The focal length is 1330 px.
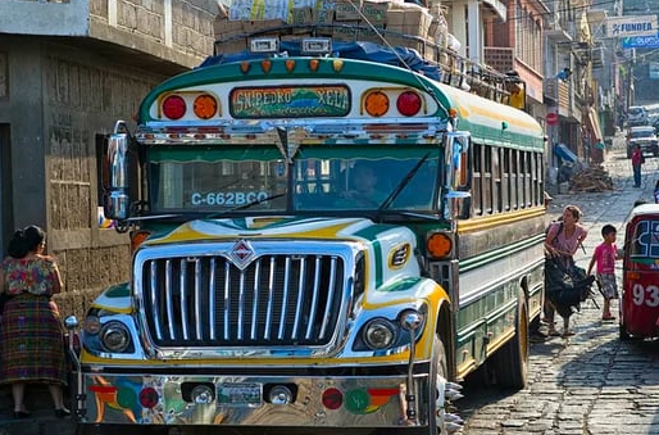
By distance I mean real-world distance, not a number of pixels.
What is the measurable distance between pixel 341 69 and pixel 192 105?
3.51 ft

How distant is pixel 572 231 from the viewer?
16151 millimetres

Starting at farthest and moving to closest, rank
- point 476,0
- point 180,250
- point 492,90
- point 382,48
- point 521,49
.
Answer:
point 521,49 → point 476,0 → point 492,90 → point 382,48 → point 180,250

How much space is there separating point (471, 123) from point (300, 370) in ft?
9.42

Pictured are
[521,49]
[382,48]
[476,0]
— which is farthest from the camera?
[521,49]

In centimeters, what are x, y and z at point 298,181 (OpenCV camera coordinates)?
(-21, -24, 896)

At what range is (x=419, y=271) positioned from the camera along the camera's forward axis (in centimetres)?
883

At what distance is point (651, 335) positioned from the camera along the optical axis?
1410 centimetres

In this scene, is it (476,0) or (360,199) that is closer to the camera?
(360,199)

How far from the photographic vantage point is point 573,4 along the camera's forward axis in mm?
75077

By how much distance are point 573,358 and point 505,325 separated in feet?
9.63

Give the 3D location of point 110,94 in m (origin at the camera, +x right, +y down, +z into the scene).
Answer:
(-2.19, -1.23, 13.32)

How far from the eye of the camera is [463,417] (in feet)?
35.3

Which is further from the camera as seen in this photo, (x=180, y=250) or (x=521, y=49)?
(x=521, y=49)

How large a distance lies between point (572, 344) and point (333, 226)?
766 centimetres

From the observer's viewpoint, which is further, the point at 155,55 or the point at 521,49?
the point at 521,49

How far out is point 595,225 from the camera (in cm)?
3201

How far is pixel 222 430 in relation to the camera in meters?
7.97

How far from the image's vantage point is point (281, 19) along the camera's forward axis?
10.5m

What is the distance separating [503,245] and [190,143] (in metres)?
3.32

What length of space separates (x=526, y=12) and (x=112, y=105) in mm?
38365

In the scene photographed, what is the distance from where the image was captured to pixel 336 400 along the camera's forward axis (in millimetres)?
7574

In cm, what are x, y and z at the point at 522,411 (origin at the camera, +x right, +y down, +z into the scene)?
(160, 161, 1100)
